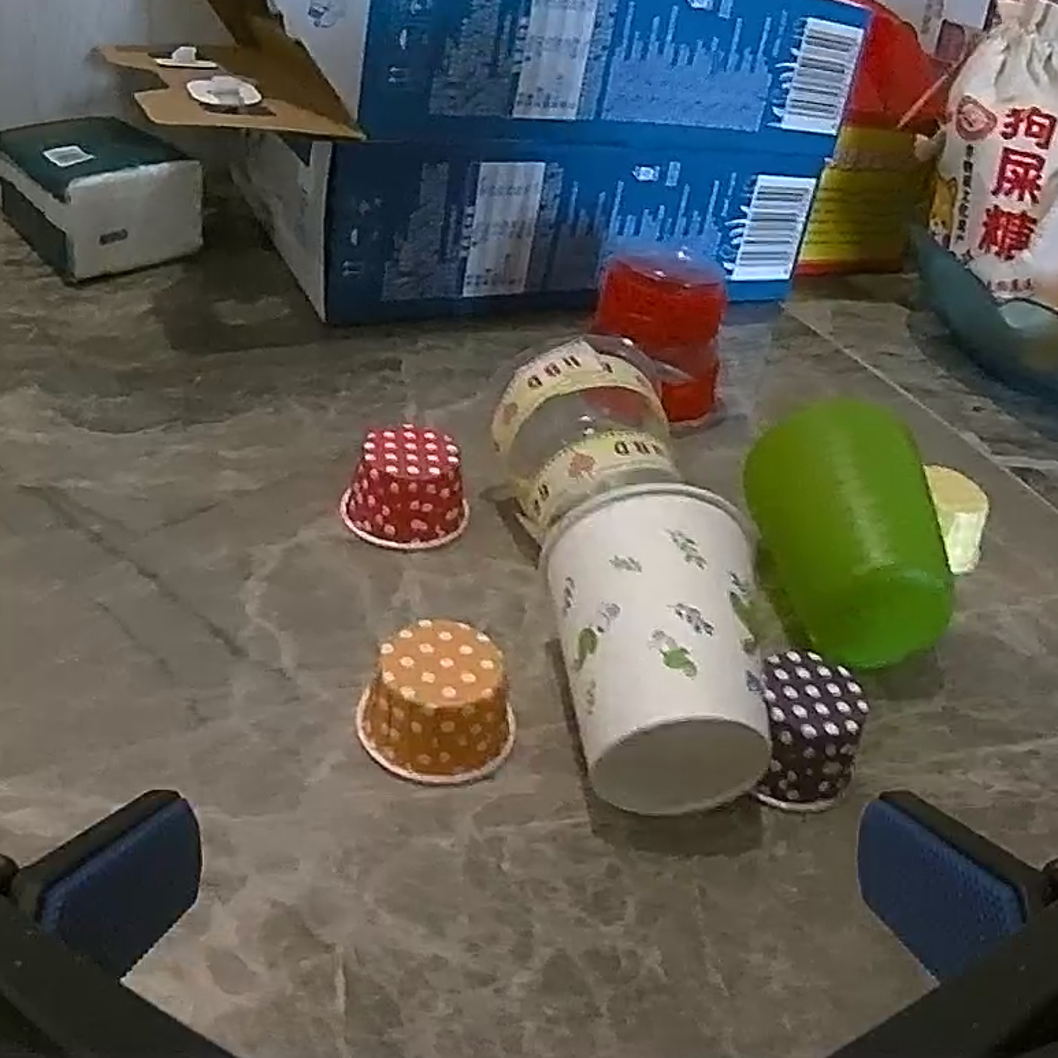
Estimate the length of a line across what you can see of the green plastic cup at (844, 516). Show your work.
Physical span ≈ 10.3 cm
Edges: (813, 402), (886, 669)
Span in the image = √((886 - 813)² + (669 - 402)²) = 277 px
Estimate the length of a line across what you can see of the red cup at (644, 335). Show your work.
Physical span ≈ 6.1 cm
Edges: (589, 331), (719, 342)
Span in the image = √((719 - 589)² + (342 - 331)²) = 130 px
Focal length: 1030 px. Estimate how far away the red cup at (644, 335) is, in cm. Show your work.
Depth = focal length · physical span / span in the image = 1030 · 6.1 / 130 = 48.3 cm
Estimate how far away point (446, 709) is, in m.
0.288
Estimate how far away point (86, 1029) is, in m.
0.065
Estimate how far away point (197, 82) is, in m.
0.467
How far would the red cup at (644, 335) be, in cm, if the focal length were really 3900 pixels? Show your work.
Depth = focal length · physical span / span in the image = 3900 · 6.1 / 130 = 183.0 cm
